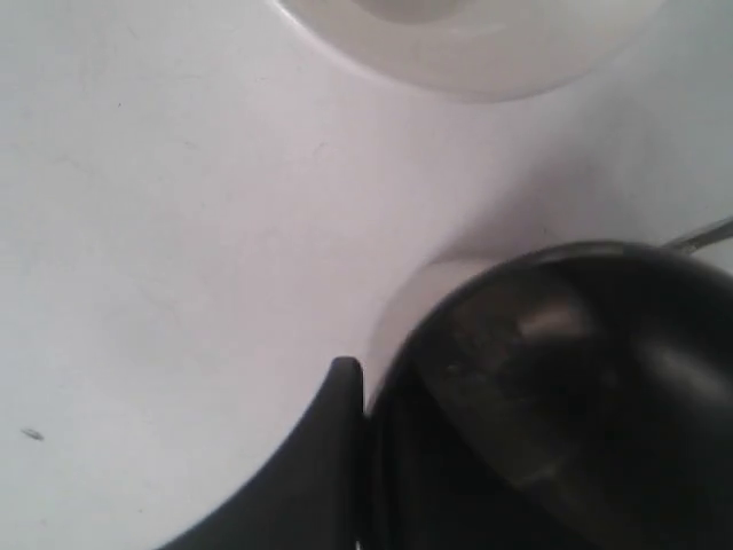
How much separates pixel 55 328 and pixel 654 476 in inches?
6.15

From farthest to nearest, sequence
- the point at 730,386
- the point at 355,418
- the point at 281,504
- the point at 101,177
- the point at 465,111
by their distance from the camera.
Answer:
the point at 465,111 > the point at 101,177 > the point at 730,386 > the point at 355,418 > the point at 281,504

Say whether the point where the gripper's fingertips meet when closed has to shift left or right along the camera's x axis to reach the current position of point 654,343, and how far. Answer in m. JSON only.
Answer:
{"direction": "right", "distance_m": 0.071}

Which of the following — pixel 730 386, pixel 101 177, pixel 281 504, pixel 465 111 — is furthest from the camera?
pixel 465 111

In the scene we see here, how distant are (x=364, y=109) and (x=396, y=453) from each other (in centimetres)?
11.0

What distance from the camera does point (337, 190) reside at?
0.542 ft

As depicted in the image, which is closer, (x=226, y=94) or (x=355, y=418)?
(x=355, y=418)

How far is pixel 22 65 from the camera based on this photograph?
14.8 centimetres

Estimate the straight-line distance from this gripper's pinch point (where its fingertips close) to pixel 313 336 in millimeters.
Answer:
48

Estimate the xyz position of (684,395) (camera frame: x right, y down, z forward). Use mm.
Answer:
(77, 35, 138)

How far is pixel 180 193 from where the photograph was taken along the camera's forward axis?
156mm

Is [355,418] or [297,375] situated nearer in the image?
[355,418]

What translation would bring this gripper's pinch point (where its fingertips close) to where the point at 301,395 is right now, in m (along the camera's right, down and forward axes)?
(-0.020, 0.010, 0.043)

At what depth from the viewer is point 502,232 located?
175 mm

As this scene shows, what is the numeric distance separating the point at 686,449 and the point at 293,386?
0.332ft

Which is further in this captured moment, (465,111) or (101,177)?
(465,111)

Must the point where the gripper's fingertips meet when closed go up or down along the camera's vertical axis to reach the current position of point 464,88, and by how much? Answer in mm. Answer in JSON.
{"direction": "up", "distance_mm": 65}

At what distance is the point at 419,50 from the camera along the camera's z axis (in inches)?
5.55

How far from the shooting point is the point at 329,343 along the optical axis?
0.16 m

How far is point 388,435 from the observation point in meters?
0.09

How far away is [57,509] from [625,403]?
0.15m

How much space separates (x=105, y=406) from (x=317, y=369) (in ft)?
0.19

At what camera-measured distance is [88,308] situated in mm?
152

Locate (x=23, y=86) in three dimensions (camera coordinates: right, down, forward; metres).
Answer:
(-0.089, -0.042, 0.148)

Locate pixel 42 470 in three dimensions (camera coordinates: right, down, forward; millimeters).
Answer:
(-85, 58, 150)

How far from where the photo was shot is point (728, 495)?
12.9 cm

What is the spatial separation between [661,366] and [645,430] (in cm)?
1.7
